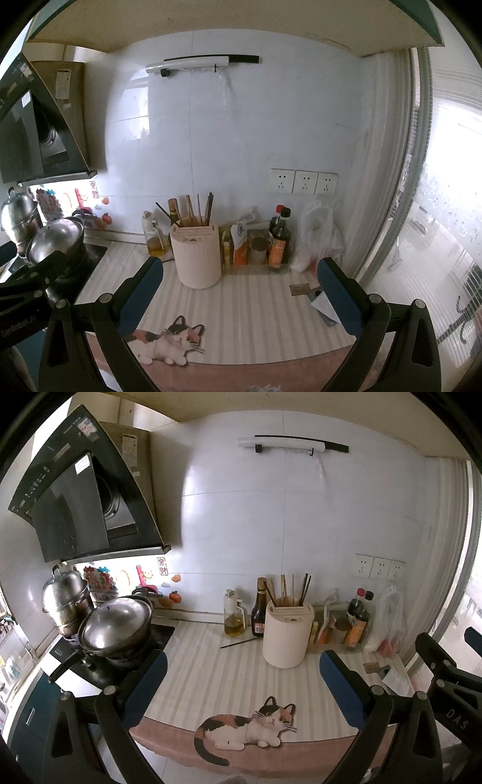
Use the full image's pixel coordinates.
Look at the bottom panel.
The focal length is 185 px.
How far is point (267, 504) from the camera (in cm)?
50.2
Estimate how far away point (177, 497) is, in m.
0.515
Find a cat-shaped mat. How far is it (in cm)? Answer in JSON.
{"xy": [250, 727], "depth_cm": 40.4}
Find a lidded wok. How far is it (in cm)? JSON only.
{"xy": [116, 623], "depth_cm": 54.1}
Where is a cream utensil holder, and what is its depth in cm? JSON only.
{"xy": [286, 634], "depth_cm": 48.7}
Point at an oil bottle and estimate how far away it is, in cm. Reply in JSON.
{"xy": [233, 616], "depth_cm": 66.2}
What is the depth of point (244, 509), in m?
0.520
